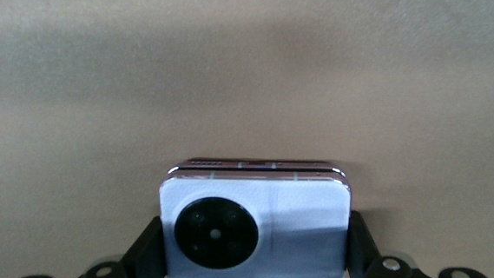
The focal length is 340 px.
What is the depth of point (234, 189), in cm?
12.1
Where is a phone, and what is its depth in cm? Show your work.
Location: (255, 229)
Opposite edges: (163, 233), (346, 233)
Size in pixels = 346 - 163 = 183 px
True size ≈ 6.9 cm
Depth = focal length * true size / size in pixels = 340 * 6.9 / 183 = 12.8 cm
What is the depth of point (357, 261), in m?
0.123
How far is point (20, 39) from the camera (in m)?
0.126
